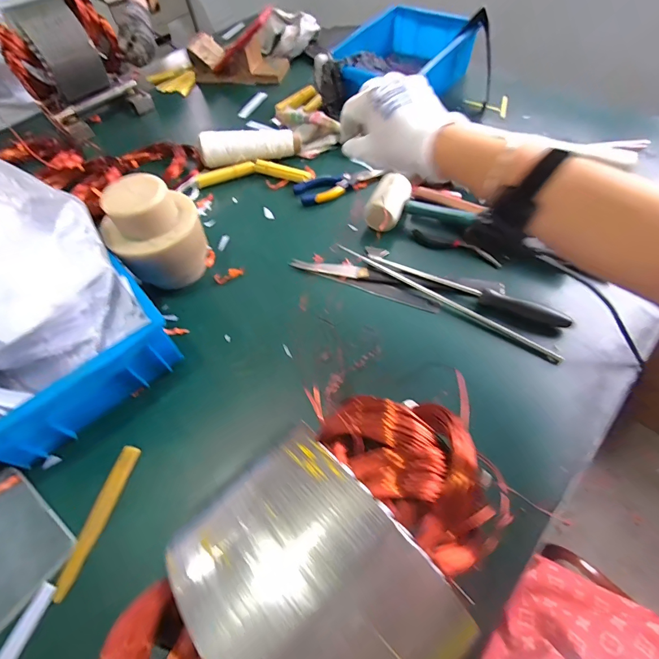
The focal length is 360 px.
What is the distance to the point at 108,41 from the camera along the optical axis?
707mm

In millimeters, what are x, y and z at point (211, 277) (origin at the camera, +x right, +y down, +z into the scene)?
(-164, -73, 505)

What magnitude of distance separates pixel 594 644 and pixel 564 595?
0.181ft

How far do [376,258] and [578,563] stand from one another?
1.854 feet

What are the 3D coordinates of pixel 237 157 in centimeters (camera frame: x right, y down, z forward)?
(-15.8, -29.3, 62.2)

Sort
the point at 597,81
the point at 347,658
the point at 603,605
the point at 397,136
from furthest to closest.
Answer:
the point at 597,81 → the point at 603,605 → the point at 397,136 → the point at 347,658

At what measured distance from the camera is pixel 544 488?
369 mm

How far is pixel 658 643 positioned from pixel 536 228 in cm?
45.4

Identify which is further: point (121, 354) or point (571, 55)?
point (571, 55)

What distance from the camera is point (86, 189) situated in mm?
610

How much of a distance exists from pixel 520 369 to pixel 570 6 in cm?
150.1

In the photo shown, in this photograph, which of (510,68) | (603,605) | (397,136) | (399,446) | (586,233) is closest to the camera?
(399,446)

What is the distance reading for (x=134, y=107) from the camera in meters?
0.766

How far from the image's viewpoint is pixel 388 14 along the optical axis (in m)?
0.760

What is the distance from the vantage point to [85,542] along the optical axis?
33.5 centimetres

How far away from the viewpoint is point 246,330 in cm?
46.0

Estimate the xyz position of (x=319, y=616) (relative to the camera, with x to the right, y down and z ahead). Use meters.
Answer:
(-0.004, 0.114, 0.145)

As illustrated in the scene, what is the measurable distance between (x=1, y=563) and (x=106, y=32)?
87.5 centimetres

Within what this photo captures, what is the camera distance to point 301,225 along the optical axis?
551 millimetres

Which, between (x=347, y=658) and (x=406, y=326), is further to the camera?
(x=406, y=326)

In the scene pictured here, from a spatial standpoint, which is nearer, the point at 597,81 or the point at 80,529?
the point at 80,529

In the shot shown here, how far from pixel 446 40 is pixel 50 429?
95.7 cm

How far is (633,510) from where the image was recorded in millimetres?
1006
